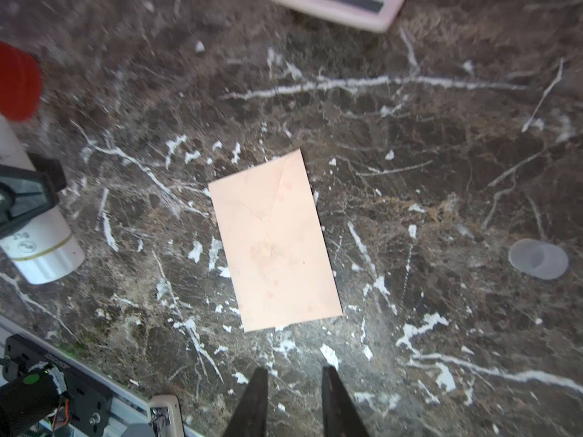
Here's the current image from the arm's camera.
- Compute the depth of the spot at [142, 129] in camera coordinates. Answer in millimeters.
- approximately 295 millimeters
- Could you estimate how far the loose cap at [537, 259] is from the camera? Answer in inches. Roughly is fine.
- approximately 7 inches
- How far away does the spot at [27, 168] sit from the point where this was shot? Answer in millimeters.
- approximately 111 millimeters
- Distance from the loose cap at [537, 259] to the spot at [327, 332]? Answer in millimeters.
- approximately 186 millimeters
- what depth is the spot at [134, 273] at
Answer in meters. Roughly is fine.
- approximately 0.31 meters
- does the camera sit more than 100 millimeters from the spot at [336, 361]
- yes
